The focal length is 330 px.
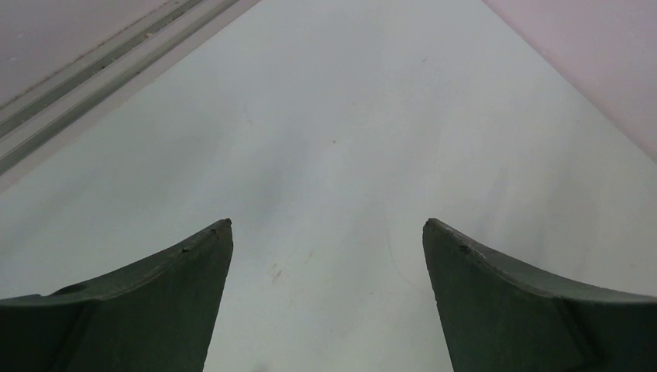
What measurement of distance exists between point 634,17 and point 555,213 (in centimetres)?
25.7

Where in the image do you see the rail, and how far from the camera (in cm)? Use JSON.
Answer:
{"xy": [93, 74], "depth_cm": 28.0}

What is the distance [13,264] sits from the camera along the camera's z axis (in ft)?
0.656

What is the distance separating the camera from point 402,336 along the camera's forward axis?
0.900 feet

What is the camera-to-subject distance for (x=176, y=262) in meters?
0.096

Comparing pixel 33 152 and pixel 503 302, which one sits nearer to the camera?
pixel 503 302

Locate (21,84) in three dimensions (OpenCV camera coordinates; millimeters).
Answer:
(-241, -79, 258)

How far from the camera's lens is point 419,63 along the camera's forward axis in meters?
0.379

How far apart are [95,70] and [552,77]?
549 mm

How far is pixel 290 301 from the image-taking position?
251 mm

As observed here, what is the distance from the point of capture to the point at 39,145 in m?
0.232

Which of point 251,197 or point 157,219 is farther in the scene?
point 251,197

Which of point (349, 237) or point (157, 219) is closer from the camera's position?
point (157, 219)

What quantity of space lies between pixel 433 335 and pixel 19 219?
31.2 centimetres

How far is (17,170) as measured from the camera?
218 mm

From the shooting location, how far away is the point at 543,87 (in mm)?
452

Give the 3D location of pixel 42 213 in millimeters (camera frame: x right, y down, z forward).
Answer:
(-186, 17, 213)

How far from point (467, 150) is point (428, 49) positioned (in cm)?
13.0
